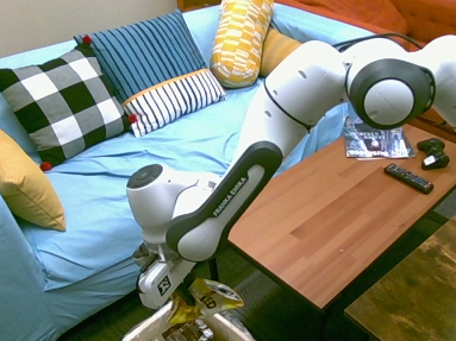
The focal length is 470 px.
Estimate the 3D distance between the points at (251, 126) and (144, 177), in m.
0.227
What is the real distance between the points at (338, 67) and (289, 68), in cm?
7.5
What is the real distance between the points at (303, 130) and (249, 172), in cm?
11.3
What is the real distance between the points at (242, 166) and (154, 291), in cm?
32.7
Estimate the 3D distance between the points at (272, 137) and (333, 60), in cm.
15.2
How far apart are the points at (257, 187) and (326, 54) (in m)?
0.235
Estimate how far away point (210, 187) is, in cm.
84.5
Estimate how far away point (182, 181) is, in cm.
84.2
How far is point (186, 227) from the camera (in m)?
0.764
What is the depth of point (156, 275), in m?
0.880
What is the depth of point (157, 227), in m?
0.851
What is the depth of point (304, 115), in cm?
74.1
